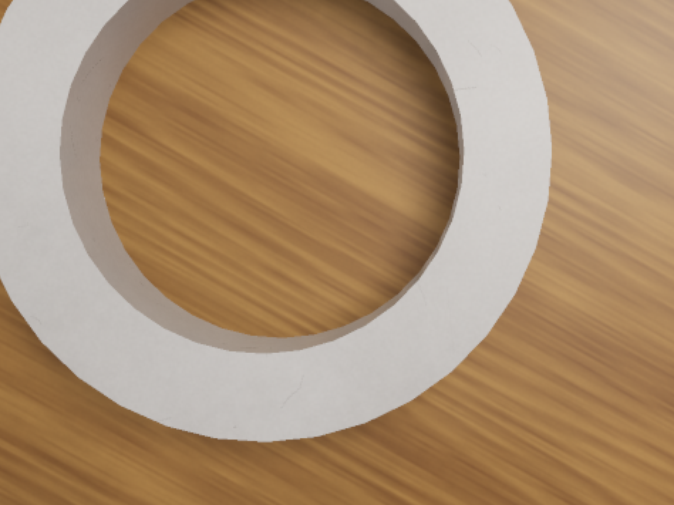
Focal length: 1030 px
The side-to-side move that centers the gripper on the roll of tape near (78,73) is 6.0 cm to the left.
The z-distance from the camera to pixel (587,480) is 22.0 cm.
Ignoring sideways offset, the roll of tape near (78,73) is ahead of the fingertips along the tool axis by 9.8 cm.
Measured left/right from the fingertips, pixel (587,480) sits 4.0 cm to the right.
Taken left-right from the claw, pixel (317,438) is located 1.7 cm to the left.
